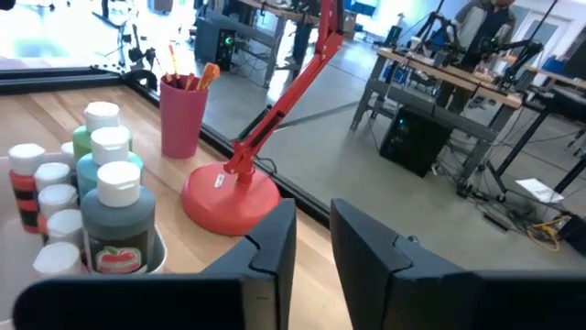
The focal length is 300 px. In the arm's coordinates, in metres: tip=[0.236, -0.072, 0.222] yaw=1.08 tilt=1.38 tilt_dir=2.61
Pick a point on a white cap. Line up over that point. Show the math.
White cap: pixel (119, 173)
Spot straight below the gripper: below the image
Offset right in the image: about -0.121 m
Offset up in the image: about 0.090 m
Image right, in the arm's axes = (cos(yaw), sin(yaw)) = (cos(1.08), sin(1.08)) = (0.471, 0.882)
Image up, in the arm's axes = (-sin(yaw), cos(yaw)) = (-0.882, 0.471)
Move = offset right * image right + offset up * image up = -0.121 * (0.471, 0.882) + 0.090 * (-0.882, 0.471) = (-0.136, -0.064) m
New position = tip + move = (0.236, -0.072) + (-0.136, -0.064) = (0.100, -0.136) m
Distance to move = sqrt((-0.136)^2 + (-0.064)^2) = 0.150 m
Lined up before moving (within 0.02 m)? 0.150 >= 0.02, so no
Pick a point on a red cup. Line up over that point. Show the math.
Red cup: pixel (181, 104)
Spot straight below the gripper: below the image
Offset right in the image: about -0.161 m
Offset up in the image: about 0.360 m
Image right, in the arm's axes = (cos(yaw), sin(yaw)) = (cos(1.08), sin(1.08)) = (0.471, 0.882)
Image up, in the arm's axes = (-sin(yaw), cos(yaw)) = (-0.882, 0.471)
Move = offset right * image right + offset up * image up = -0.161 * (0.471, 0.882) + 0.360 * (-0.882, 0.471) = (-0.393, 0.028) m
New position = tip + move = (0.236, -0.072) + (-0.393, 0.028) = (-0.157, -0.044) m
Distance to move = sqrt((-0.393)^2 + 0.028^2) = 0.394 m
Lined up before moving (within 0.02 m)? 0.394 >= 0.02, so no
